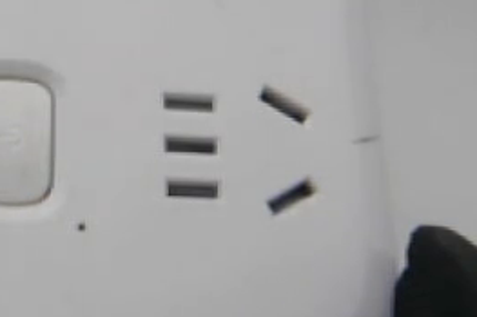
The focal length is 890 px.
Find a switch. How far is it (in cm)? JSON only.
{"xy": [13, 111], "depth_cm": 10.8}
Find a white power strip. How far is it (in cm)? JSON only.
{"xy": [136, 211], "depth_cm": 10.6}
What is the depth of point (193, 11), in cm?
11.6
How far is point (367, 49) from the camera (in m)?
0.12
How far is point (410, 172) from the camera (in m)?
0.16
